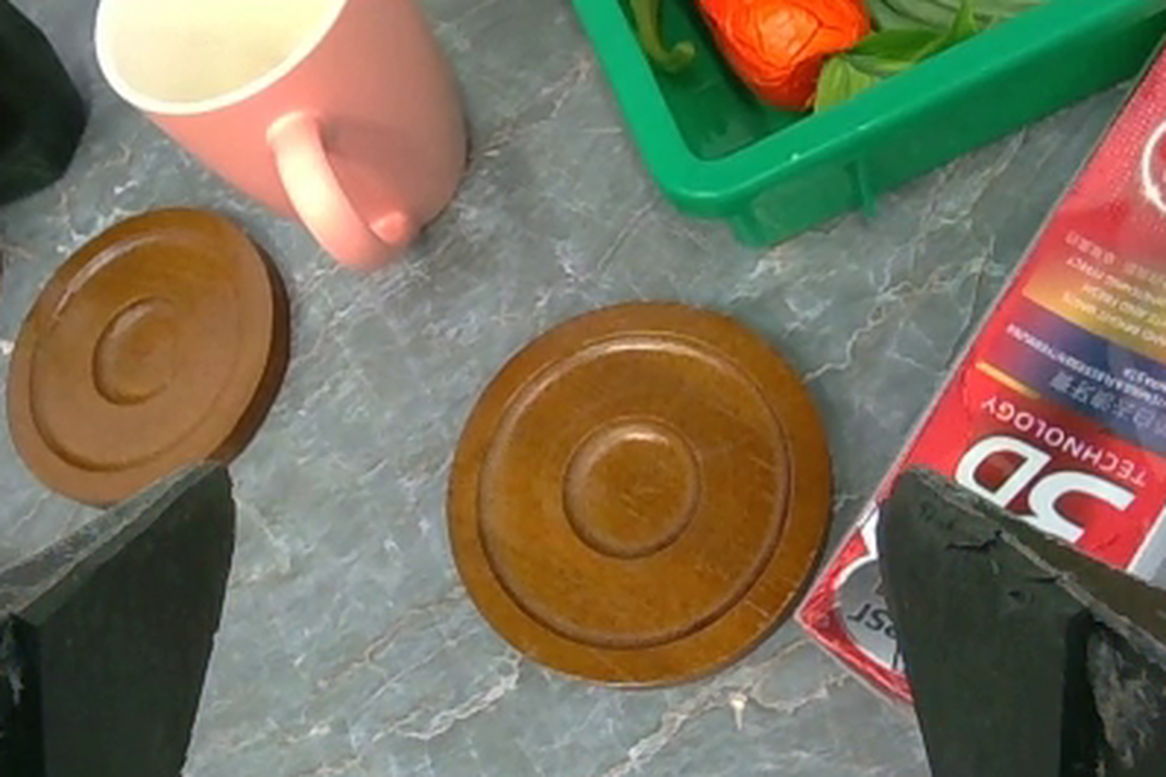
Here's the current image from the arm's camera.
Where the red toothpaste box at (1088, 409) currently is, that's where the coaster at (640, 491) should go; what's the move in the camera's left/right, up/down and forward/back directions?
Right 9.8 centimeters / up 2.5 centimeters / back 6.2 centimeters
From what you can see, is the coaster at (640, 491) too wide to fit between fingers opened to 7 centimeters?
Yes
